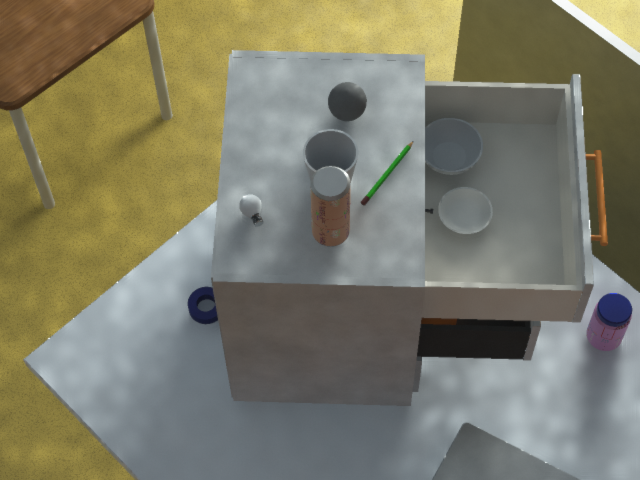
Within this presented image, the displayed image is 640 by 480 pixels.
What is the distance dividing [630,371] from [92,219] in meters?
1.56

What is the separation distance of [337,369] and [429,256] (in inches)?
9.33

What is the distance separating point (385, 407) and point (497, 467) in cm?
20.7

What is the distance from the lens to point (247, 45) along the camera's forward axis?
365.6cm

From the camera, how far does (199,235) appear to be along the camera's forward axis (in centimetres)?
243.8

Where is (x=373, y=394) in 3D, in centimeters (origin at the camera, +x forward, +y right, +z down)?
(224.1, 8.6, 24.9)

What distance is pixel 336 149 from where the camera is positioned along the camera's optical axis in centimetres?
195.3

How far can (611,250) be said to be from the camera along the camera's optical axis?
2925 mm

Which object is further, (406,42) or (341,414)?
(406,42)

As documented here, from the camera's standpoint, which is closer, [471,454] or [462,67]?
[471,454]

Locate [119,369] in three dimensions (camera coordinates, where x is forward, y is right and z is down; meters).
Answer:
(2.316, -0.334, 0.216)

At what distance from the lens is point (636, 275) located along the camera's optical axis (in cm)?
291.4

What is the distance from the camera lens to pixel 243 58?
6.861ft

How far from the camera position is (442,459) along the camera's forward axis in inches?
87.94

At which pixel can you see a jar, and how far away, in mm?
(609,322), 2230 mm

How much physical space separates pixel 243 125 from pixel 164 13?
69.30 inches

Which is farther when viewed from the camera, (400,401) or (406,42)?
(406,42)

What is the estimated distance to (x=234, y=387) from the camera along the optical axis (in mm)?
2236

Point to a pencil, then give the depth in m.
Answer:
(386, 174), 1.980 m
